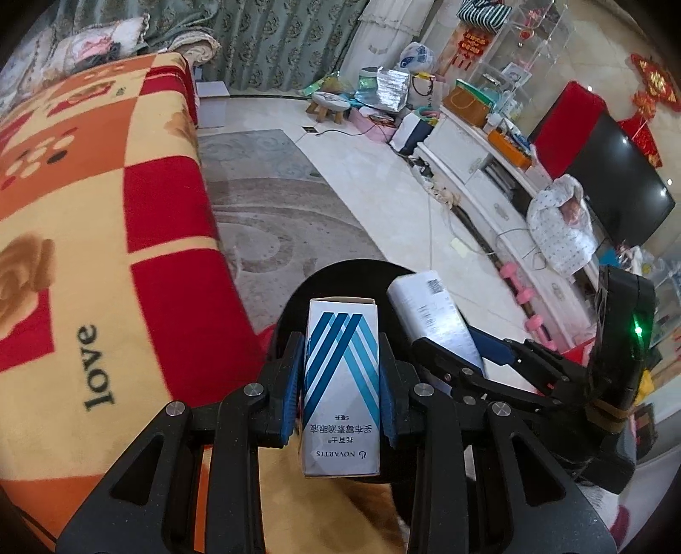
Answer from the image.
[request] Of the spot at (520,131) and the spot at (337,346), which lies nearer to the camera?
[reply] The spot at (337,346).
[request] Say which is nearer to the lens: the blue-striped box located at (341,394) or the spot at (174,230).
[reply] It looks like the blue-striped box located at (341,394) is nearer.
[request] Is the spot at (502,437) more in the foreground than the spot at (499,267)? Return a boolean.
[reply] True
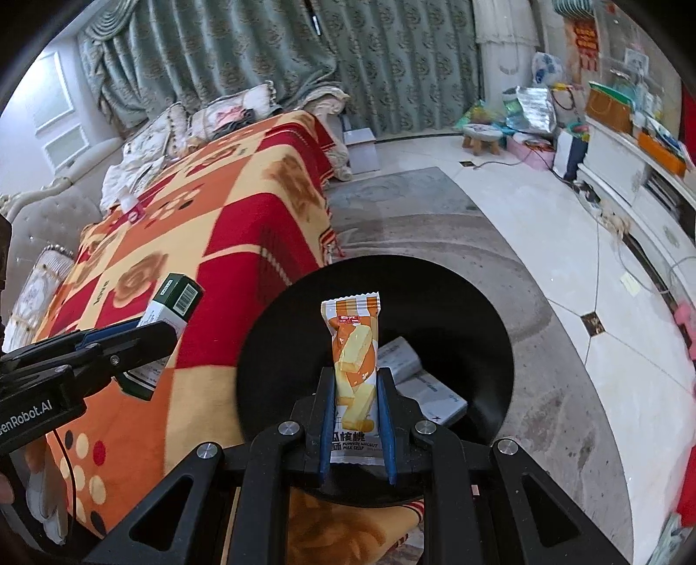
[request] Of the medicine box located at (172,309) and the grey rug located at (413,204), which lies nearer to the camera?
[reply] The medicine box.
[request] Say which is nearer to the lens: the bin located at (435,296) or the orange snack packet located at (353,348).
[reply] It looks like the orange snack packet is nearer.
[request] Is the spot at (521,122) more in the foreground than the spot at (151,215)? Return a boolean.
[reply] False
